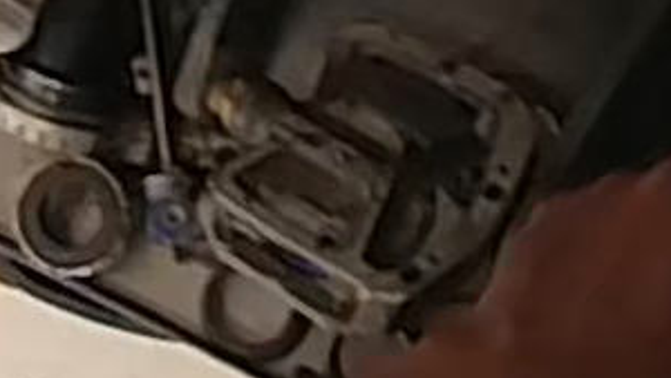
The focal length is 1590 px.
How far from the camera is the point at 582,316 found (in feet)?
1.475

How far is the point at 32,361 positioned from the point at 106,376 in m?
0.073

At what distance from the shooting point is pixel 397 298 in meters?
0.518

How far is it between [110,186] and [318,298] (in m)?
0.096

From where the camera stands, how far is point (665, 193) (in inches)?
18.22

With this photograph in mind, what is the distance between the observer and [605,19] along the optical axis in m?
0.596

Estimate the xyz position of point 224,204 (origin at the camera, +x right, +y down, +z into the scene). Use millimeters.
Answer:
(-38, 5, 552)

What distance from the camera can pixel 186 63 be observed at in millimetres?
574

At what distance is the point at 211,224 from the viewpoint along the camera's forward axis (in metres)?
0.562

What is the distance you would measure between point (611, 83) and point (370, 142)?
91mm

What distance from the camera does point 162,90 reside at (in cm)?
58.7

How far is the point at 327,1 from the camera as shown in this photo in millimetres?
610

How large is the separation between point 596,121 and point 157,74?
158mm

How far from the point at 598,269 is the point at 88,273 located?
212mm

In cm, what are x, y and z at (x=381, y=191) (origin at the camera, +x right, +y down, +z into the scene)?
(1.5, 0.1, 54.0)

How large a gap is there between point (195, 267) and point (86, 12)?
0.337 feet

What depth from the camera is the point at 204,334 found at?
59.2cm

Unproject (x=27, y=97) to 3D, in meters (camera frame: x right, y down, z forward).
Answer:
(-0.112, -0.034, 0.573)
